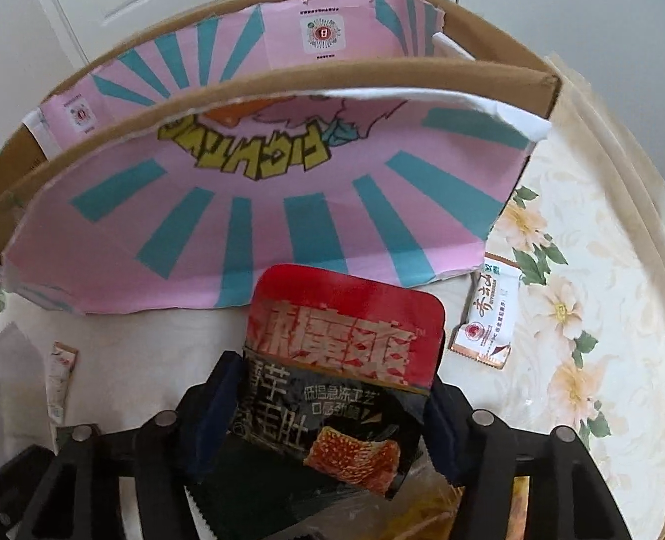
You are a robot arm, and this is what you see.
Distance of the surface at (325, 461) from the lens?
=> About 8.8 centimetres.
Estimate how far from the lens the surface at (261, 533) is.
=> About 8.7 centimetres.
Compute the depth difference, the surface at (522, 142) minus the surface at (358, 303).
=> About -2.8 centimetres.
